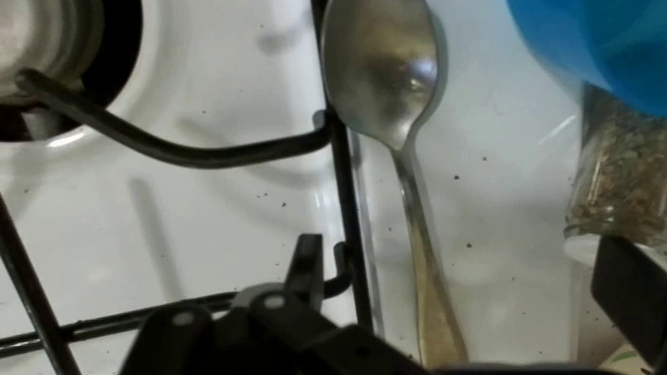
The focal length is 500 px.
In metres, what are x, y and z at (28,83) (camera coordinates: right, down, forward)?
(-0.086, -0.029, 0.148)

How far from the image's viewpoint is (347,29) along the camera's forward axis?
0.167m

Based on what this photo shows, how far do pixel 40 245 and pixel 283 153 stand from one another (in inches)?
4.89

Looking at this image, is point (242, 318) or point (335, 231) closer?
point (242, 318)

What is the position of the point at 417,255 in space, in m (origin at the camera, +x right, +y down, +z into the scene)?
(0.037, 0.030, 0.220)

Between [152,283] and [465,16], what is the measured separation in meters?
0.175

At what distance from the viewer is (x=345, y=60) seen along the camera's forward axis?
0.172m

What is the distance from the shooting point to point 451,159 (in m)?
0.208

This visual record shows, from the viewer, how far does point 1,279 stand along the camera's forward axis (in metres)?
0.222

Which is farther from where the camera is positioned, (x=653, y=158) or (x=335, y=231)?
(x=335, y=231)

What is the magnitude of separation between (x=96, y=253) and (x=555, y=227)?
205 millimetres

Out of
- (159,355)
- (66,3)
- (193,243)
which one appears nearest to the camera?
(159,355)

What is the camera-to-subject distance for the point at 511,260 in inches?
9.09

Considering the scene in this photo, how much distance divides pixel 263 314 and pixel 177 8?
133 mm

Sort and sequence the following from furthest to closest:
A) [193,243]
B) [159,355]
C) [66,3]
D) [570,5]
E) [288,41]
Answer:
[193,243], [288,41], [66,3], [570,5], [159,355]

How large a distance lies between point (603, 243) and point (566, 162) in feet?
0.244

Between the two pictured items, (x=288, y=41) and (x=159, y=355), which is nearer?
(x=159, y=355)

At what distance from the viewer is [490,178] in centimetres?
21.3

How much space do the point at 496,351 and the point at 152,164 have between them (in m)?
0.188

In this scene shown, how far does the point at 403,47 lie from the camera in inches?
6.85

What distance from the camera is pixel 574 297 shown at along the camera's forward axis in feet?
0.800

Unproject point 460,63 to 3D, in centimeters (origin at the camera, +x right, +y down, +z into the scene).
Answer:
(4.9, -4.8, 19.4)

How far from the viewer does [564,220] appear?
0.744 ft
